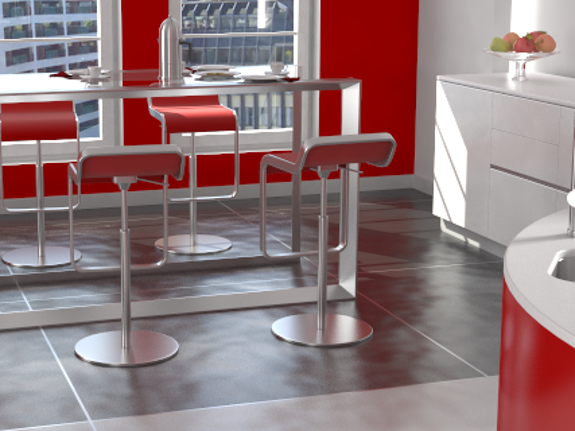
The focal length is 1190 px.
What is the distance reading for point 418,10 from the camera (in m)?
7.86

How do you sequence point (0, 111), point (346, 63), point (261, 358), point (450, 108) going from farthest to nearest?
point (346, 63) > point (450, 108) > point (0, 111) > point (261, 358)

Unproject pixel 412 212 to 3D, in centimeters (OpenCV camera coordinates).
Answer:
(75, -2, 735)

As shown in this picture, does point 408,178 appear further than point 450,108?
Yes

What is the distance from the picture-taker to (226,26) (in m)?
7.56

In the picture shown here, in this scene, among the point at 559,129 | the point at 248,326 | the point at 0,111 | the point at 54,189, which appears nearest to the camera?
the point at 248,326

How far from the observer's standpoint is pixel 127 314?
15.4ft

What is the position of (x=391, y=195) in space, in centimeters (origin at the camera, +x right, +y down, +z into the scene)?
(67, -13, 783)

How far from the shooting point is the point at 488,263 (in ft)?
20.2

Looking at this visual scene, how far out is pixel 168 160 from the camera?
4438 millimetres

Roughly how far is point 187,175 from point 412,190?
1532mm

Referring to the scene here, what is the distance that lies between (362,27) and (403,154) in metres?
0.90

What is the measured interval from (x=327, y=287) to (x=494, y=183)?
1203 millimetres

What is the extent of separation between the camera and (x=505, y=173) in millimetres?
6092

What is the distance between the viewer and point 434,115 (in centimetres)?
777

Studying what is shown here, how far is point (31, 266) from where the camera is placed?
19.5ft

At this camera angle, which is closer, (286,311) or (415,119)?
(286,311)

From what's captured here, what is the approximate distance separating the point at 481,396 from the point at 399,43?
394 cm

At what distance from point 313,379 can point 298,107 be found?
6.16 ft

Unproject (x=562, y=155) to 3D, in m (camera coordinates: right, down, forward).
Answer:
(1.25, -0.28, 5.61)

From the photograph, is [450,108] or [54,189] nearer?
[450,108]

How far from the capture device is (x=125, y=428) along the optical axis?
3963 millimetres

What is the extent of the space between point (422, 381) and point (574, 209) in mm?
1688
